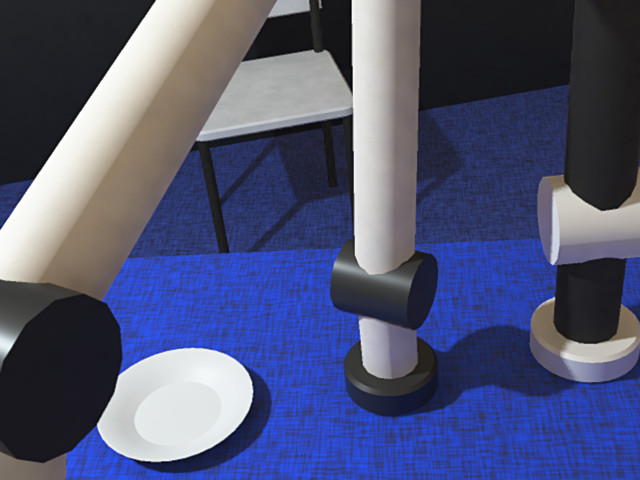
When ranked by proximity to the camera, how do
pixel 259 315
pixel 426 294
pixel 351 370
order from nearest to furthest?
pixel 426 294 → pixel 351 370 → pixel 259 315

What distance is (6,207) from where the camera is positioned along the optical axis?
9.464 ft

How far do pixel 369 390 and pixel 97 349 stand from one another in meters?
0.518

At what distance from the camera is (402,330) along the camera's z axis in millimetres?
852

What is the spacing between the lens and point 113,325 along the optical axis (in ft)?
1.305

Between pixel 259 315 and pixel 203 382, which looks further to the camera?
pixel 259 315

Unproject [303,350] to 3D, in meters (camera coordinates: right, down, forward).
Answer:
(-0.019, 0.126, 0.986)

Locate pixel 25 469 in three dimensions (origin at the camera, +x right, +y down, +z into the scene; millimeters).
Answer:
(-134, 105, 394)

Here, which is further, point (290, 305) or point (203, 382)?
point (290, 305)

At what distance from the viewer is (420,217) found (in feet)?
8.490

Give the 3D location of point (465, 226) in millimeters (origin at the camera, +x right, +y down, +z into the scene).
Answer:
(425, -39, 2525)

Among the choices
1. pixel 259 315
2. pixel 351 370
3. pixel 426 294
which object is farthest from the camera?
pixel 259 315

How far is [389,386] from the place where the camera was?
2.870 feet

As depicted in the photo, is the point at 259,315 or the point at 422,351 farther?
the point at 259,315

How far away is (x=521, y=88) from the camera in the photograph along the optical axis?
320.4 centimetres

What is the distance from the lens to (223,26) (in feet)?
1.529

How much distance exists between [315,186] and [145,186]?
2.380m

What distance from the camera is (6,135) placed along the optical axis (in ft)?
9.592

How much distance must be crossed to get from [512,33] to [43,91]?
1.635 m

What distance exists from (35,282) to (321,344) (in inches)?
24.82

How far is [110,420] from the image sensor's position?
901 mm

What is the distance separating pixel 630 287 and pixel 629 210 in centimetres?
24.5

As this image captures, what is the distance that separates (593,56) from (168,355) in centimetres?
54.8
